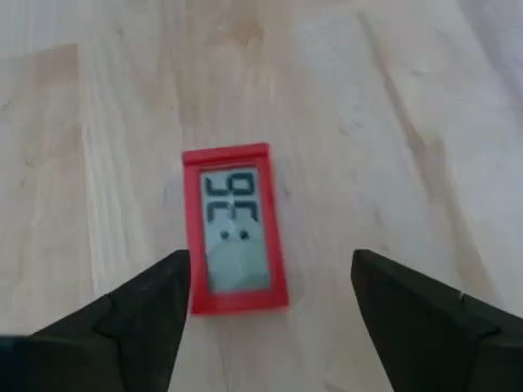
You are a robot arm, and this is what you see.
### Estimate the distance from the camera to pixel (450, 174). Give it in cm.
14.8 cm.

### farther from camera: pixel (308, 25) than pixel (215, 234)? Return a boolean.
True

### how far the red digital timer near (234, 231) from pixel (292, 367)
Give it in cm.
5.4 cm.

### is pixel (445, 73) more distant from the lens than the red digital timer near (234, 231)
Return a boolean.
True

### i need the depth for pixel (210, 362)
Give it in cm.
12.8 cm.

